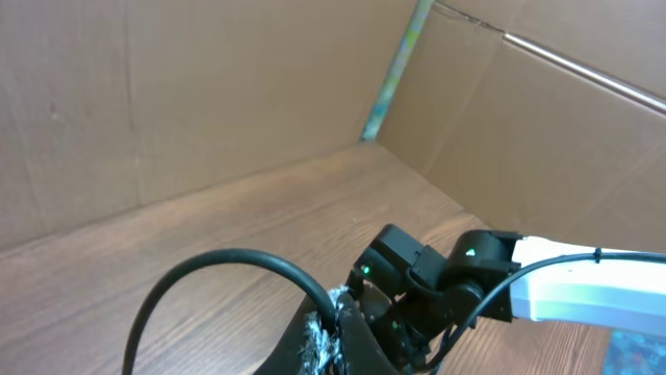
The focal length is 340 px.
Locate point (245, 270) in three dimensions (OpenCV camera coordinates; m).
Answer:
(-0.163, 0.150, 0.620)

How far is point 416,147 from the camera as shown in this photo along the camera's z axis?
1051 millimetres

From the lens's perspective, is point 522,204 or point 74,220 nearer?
point 74,220

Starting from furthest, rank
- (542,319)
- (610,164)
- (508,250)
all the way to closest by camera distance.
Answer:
(610,164) → (508,250) → (542,319)

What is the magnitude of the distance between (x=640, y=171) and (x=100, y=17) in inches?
38.97

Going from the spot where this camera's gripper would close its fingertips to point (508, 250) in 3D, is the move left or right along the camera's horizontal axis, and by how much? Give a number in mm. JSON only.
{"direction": "right", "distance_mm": 170}

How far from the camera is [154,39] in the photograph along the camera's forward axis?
488 mm

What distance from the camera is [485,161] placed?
2.991 ft

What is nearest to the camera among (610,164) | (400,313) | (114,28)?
(400,313)

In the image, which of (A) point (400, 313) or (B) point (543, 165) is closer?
(A) point (400, 313)

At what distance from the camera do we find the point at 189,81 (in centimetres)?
56.9

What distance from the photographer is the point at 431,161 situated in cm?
102.9

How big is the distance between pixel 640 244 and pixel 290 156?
2.723 feet

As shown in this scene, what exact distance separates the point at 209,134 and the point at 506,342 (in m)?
0.717

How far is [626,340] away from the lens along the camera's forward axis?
0.797 m

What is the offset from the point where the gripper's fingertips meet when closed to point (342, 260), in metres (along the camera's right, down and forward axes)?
(0.020, 0.117, 0.607)

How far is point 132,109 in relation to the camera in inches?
20.87

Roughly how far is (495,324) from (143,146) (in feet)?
2.495

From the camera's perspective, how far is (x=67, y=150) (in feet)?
1.634

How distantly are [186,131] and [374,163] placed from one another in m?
0.571

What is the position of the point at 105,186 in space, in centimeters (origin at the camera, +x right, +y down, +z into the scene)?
(-39.4, -0.2, 57.9)

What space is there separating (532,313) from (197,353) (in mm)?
440

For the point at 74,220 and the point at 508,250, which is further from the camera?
the point at 74,220

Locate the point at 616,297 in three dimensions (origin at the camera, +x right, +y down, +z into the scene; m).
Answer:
(0.222, 0.086, 0.263)

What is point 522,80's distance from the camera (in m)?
0.798

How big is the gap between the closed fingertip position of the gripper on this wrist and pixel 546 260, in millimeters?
269

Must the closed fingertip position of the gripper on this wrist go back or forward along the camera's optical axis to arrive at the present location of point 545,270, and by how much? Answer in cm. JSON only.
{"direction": "forward", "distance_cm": 19.3}
